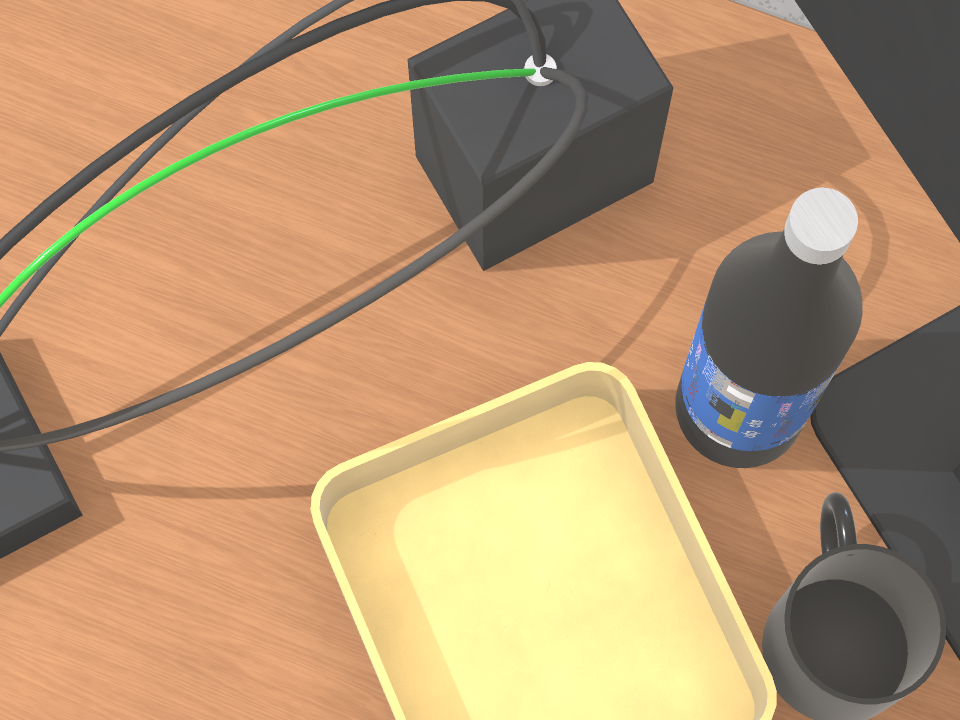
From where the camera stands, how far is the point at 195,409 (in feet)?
3.817

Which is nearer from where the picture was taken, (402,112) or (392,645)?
(392,645)

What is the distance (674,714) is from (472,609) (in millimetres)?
127

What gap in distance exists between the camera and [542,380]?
111.1 centimetres

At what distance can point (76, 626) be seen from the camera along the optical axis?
112.6 cm

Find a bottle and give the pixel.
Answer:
[772,335]

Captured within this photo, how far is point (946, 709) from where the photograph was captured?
3.646 ft

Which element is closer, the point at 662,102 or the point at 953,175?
the point at 953,175

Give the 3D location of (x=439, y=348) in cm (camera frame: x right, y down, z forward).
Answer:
(-2.4, -0.7, 117.4)

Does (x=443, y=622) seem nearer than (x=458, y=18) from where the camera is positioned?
Yes

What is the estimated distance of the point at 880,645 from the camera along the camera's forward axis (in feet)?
3.667

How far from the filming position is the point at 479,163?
41.68 inches

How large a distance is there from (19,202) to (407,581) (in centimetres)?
33.2

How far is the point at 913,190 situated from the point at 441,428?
33.2cm

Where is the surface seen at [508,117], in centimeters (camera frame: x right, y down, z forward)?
(1.5, -13.0, 106.6)

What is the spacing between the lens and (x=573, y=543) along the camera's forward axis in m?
1.136

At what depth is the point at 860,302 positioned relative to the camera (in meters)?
0.981

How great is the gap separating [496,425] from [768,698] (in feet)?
0.721
